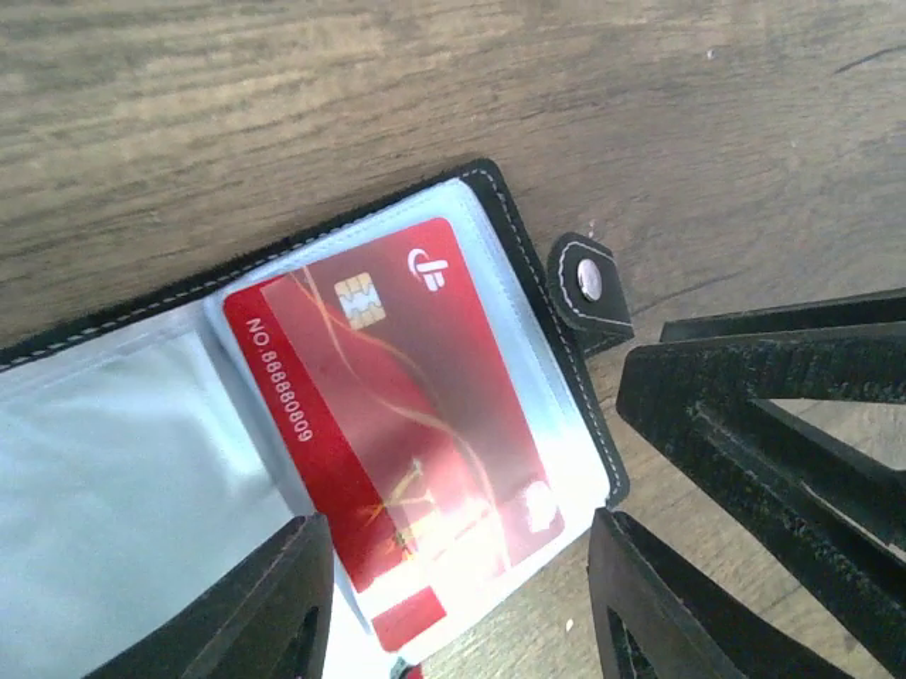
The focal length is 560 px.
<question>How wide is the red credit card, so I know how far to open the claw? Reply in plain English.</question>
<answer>Somewhere near 2.1 in.</answer>
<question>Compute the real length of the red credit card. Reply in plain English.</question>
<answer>Maybe 3.3 in.</answer>
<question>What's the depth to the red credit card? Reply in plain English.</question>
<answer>Estimated at 4.8 in.</answer>
